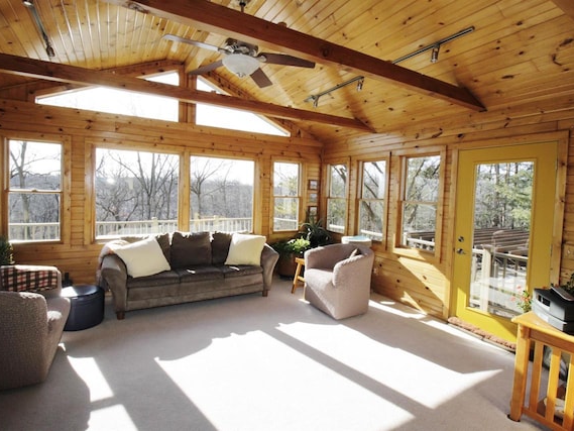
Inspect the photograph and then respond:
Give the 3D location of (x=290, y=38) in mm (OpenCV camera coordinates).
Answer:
(20, -1278, 2335)

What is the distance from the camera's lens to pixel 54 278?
3185 mm

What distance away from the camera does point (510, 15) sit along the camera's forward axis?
251 cm

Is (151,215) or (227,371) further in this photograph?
(151,215)

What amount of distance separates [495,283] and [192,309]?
11.8 ft

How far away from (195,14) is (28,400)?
111 inches

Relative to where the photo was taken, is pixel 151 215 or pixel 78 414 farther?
pixel 151 215

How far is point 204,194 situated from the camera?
256 inches

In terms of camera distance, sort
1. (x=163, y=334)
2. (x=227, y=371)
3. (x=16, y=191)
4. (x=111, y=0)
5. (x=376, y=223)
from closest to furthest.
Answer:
(x=111, y=0) < (x=227, y=371) < (x=163, y=334) < (x=16, y=191) < (x=376, y=223)

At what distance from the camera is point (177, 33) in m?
3.91

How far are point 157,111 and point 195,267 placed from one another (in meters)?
2.51

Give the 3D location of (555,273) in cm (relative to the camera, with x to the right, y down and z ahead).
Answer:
(252, 54, 311)

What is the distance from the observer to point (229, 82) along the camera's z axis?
5432mm

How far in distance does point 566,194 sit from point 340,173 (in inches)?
139

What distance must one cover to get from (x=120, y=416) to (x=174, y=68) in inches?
178

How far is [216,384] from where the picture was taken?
8.30 ft

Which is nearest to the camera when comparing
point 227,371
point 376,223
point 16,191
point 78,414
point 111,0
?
point 111,0

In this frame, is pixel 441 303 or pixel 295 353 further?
pixel 441 303

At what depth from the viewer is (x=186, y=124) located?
5.11 meters

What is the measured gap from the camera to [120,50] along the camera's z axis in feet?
13.1

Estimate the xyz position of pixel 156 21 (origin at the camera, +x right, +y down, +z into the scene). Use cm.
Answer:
(-143, -212, 349)

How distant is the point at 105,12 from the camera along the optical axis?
296 cm

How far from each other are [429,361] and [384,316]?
1.12 metres
